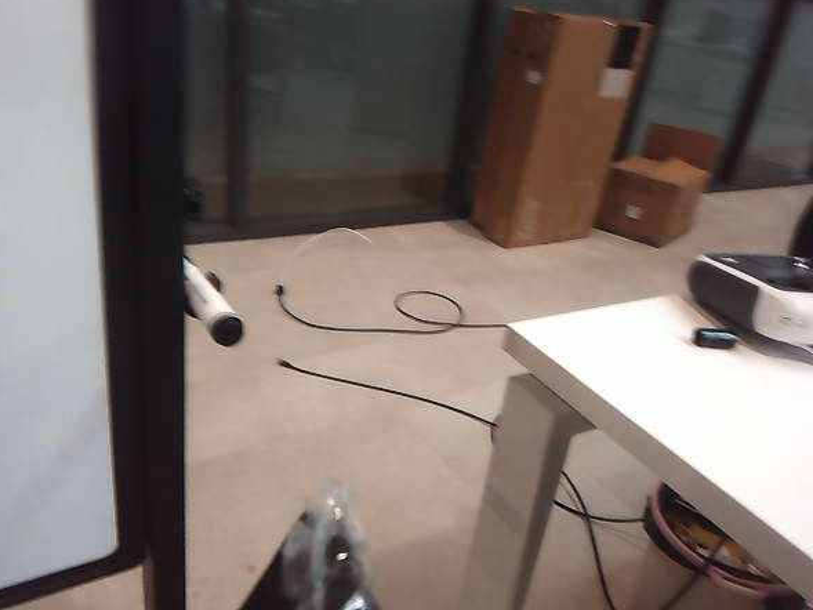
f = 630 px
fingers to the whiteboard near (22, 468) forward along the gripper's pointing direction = 6.2 inches.
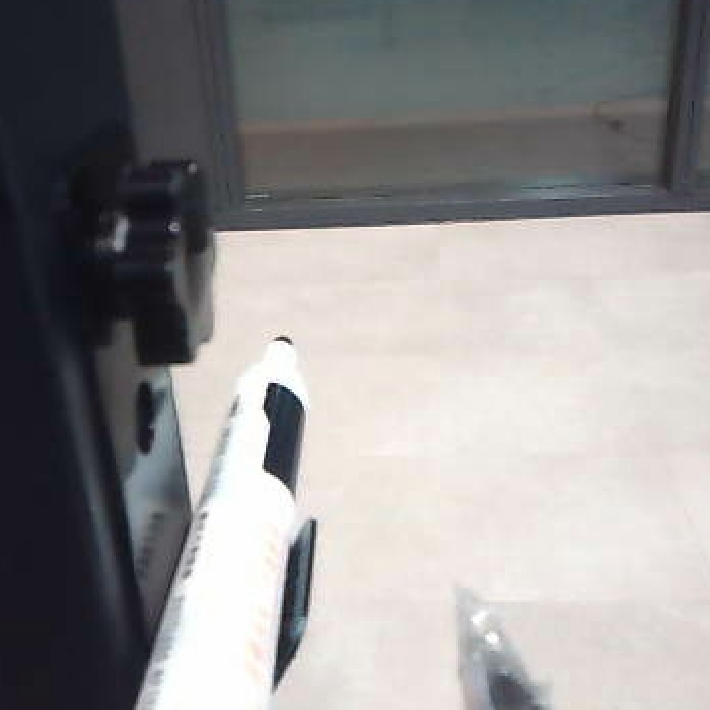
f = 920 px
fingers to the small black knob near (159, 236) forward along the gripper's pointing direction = 0.8 inches.
